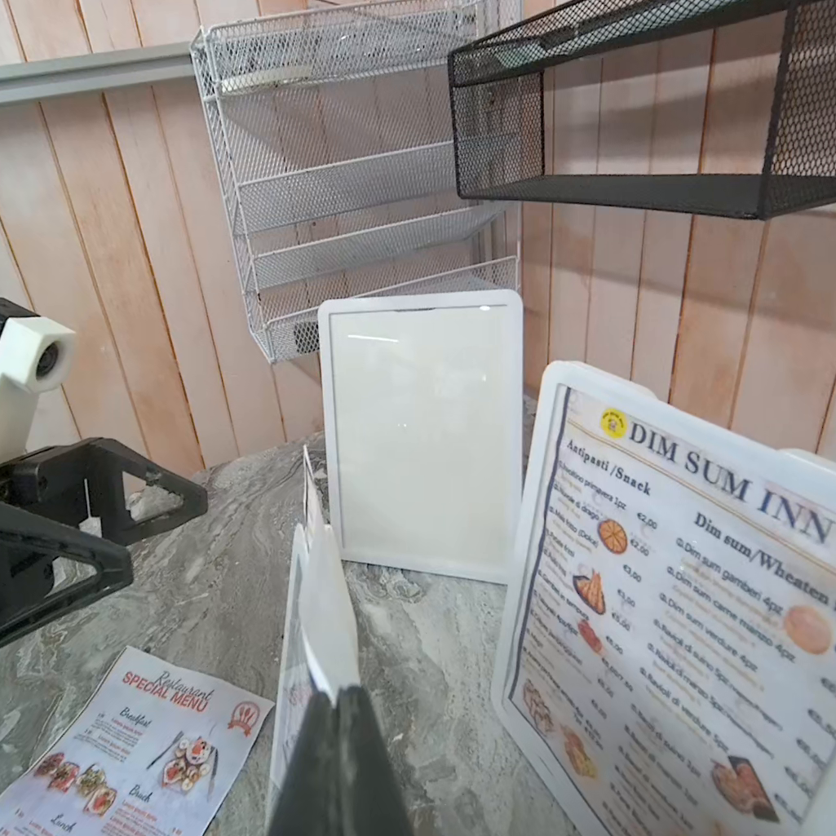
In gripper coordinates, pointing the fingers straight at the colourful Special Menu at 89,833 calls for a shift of 15.4cm to the left and 27.2cm down.
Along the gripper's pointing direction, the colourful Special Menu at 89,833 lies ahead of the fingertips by 12.5cm.
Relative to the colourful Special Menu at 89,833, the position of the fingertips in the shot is higher.
